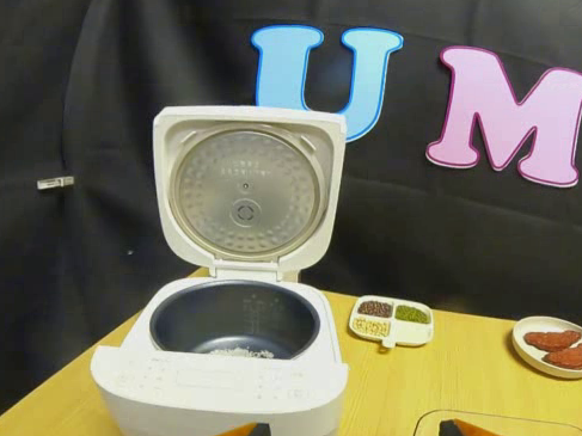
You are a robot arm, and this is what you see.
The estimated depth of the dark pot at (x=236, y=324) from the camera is 0.527 metres.
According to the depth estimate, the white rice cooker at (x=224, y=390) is 0.261 metres from the camera.
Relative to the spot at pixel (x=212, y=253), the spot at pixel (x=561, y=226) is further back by 0.154 metres.
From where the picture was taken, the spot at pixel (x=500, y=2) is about 0.622 metres away.
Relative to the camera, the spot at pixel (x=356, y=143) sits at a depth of 0.794 metres.
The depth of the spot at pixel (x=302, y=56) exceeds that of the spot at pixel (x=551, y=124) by 0.133 metres.
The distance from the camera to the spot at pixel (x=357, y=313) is 0.697 metres.
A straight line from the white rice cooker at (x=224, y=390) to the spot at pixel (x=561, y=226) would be 0.779 metres long.
